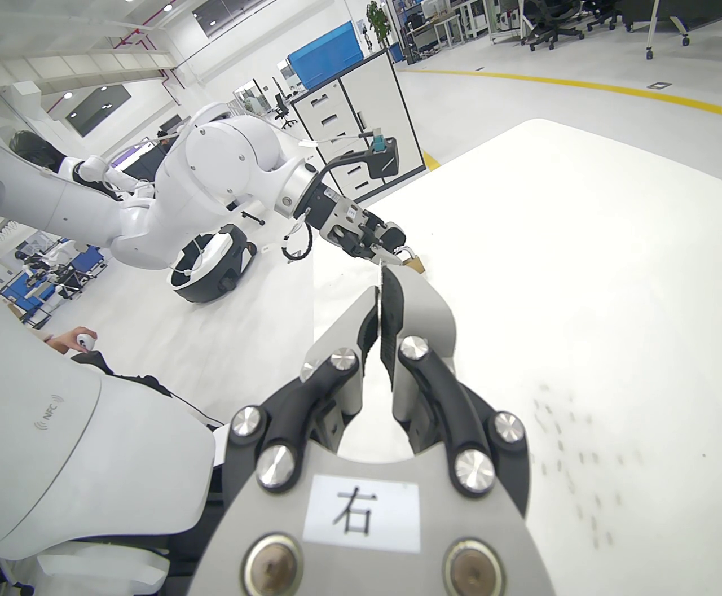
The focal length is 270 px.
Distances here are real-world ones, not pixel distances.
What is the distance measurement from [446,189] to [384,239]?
0.251 m

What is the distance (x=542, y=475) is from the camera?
20.6cm

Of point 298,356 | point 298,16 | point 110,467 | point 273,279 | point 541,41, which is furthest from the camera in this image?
point 298,16

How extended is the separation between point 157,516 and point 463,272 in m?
0.517

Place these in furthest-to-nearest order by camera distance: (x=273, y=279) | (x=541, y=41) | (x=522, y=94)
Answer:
(x=541, y=41), (x=522, y=94), (x=273, y=279)

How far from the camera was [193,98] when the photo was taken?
5.088m

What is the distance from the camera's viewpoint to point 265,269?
2.206 metres

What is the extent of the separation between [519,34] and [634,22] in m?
1.512

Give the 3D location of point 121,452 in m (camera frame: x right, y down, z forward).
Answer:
(-0.306, 0.207, 0.294)

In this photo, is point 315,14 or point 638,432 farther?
point 315,14

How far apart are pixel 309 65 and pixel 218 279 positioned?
184.4cm

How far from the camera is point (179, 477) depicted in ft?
1.123

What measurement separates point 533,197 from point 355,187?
1.763 metres

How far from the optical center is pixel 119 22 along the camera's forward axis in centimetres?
372.1

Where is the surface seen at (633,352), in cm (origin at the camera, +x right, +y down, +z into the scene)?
(23.5, 6.2, 23.2)

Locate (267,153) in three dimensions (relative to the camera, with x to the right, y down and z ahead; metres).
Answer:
(-0.123, -0.154, 0.314)

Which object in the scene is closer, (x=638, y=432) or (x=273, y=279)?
(x=638, y=432)

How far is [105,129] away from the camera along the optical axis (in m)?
4.476

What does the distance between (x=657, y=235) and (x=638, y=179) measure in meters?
0.114

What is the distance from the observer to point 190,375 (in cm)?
172.0

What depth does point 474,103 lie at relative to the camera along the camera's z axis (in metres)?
2.872

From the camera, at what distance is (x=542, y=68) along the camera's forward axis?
280.4 centimetres

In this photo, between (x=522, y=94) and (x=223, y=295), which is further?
(x=522, y=94)
